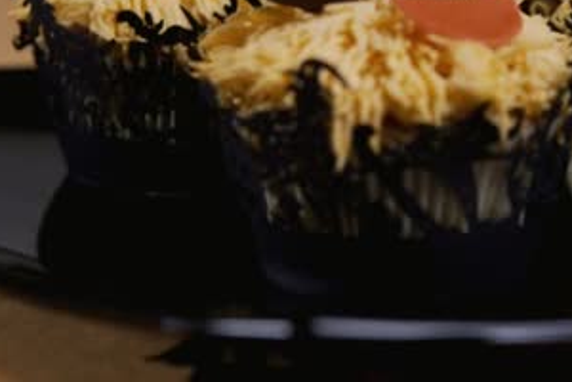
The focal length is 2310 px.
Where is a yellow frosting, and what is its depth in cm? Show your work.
Pixel: (384, 65)
Endpoints: (204, 54), (567, 81)
Span in the image = √((567 − 204)² + (81 − 54)²) = 364 px
Real span ≈ 7.1 cm
Depth = focal length × real span ÷ span in the image = 2310 × 7.1 ÷ 364 = 45.1 cm
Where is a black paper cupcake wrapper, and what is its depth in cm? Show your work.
Pixel: (405, 207)
Endpoints: (241, 188), (569, 222)
Span in the image = √((569 − 241)² + (222 − 188)²) = 330 px
Real span ≈ 6.5 cm
Depth = focal length × real span ÷ span in the image = 2310 × 6.5 ÷ 330 = 45.5 cm
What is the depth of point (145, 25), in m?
0.524
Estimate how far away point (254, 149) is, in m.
0.458
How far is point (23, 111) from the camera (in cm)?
60.0
